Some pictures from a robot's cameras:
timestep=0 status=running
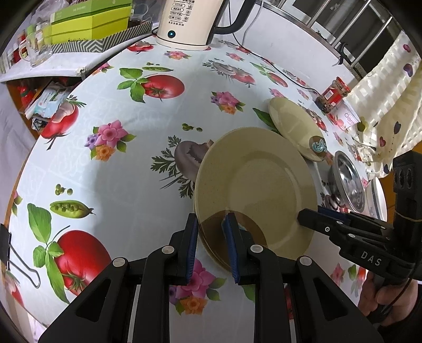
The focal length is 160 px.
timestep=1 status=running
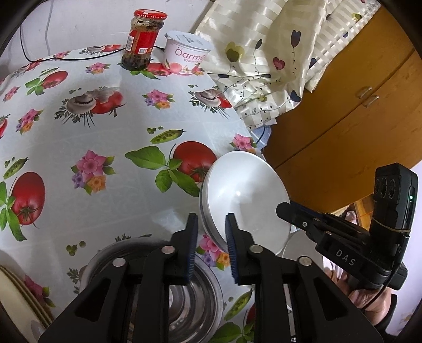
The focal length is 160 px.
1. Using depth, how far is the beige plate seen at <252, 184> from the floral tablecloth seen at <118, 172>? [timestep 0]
13.4 cm
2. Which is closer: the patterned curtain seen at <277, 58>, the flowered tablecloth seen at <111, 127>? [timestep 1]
the flowered tablecloth
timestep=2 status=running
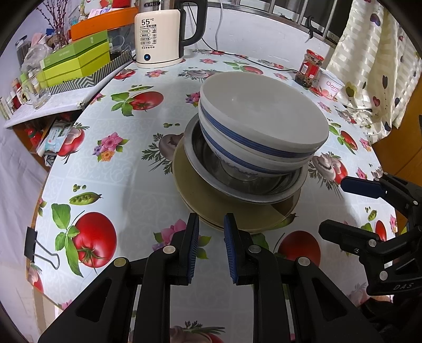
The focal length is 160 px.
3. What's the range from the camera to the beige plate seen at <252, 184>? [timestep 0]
15.6 cm
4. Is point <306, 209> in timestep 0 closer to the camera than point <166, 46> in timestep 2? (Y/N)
Y
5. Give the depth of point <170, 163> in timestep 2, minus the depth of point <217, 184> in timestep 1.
4.6 cm
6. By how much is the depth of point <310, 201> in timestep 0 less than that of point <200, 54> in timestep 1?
10.9 cm
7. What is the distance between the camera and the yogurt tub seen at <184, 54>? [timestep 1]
26.6 cm
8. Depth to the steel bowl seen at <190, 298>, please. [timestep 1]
14.4 cm
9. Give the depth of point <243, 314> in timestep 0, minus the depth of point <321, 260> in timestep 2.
-3.4 cm
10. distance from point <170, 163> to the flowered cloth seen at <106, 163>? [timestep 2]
9.5 cm
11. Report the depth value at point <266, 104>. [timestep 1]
46.7 cm
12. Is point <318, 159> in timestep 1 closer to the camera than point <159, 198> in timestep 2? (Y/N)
N
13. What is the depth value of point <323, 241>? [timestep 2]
16.8 cm
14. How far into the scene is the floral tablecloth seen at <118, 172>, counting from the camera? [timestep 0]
14.4 cm
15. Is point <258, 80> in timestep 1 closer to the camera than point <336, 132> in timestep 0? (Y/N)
N
